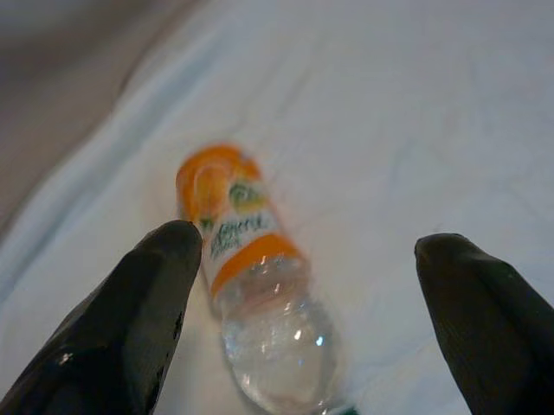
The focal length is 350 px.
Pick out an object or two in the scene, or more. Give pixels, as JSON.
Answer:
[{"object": "clear plastic bottle", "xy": [256, 286]}]

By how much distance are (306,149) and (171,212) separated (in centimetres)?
12.9

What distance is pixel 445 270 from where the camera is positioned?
0.278ft

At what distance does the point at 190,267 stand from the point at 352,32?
0.470 meters

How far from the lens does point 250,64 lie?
38.7 cm

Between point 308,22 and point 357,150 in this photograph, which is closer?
point 357,150

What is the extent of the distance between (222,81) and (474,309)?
33.6 cm

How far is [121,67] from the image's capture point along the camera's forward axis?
13.56 inches

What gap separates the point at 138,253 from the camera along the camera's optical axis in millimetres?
78

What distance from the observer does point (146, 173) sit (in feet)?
0.873

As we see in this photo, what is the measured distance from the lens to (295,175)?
287 millimetres

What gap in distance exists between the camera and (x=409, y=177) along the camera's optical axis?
29.9cm

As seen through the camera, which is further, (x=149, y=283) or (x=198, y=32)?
(x=198, y=32)

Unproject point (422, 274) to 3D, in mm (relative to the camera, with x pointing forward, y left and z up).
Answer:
(98, -40, -19)

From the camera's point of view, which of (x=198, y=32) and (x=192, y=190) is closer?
(x=192, y=190)

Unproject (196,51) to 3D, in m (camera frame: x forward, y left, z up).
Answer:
(0.381, 0.090, 0.170)

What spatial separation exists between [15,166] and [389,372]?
269 millimetres

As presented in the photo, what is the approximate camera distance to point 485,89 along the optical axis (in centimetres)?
40.8
